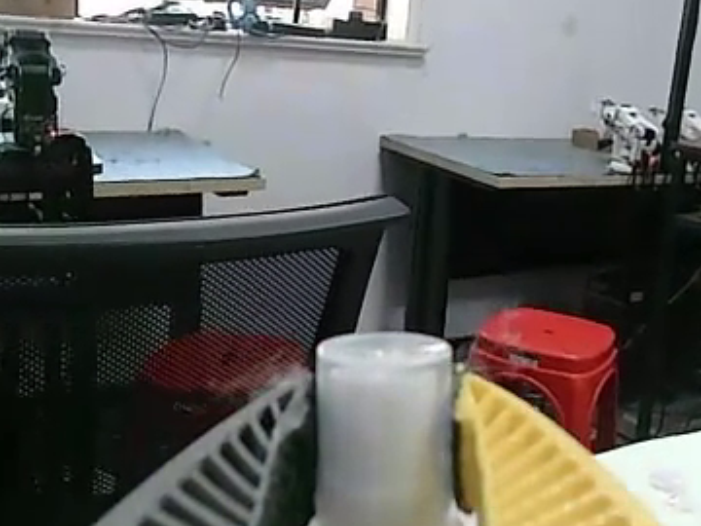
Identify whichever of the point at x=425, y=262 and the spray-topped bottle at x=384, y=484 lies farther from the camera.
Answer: The point at x=425, y=262 is the farther one.
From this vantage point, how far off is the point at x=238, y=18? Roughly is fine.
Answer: Depth: 235 centimeters.
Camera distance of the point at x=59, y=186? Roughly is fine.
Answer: 122 centimeters, roughly.
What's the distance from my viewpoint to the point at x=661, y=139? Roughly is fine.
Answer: 227 centimeters or so.
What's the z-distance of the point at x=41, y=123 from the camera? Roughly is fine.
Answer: I'd say 119 centimeters.
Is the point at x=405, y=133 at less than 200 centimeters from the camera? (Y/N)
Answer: N.
